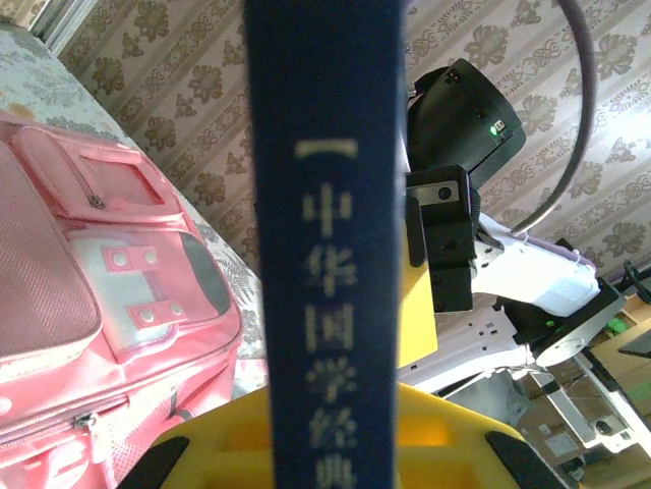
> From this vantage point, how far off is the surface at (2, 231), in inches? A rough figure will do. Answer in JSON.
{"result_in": 11}
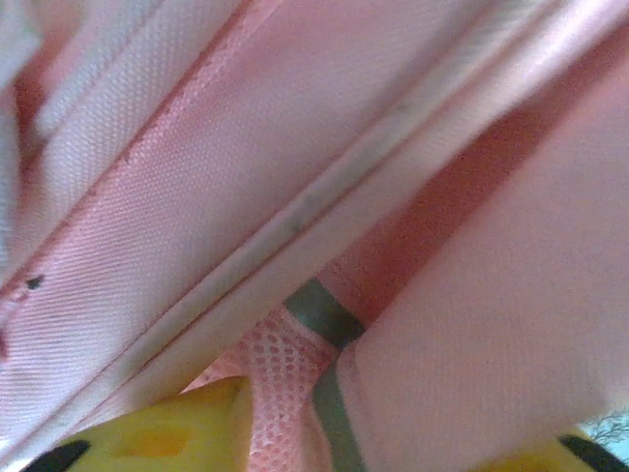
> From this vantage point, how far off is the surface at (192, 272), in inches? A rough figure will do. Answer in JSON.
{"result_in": 3}
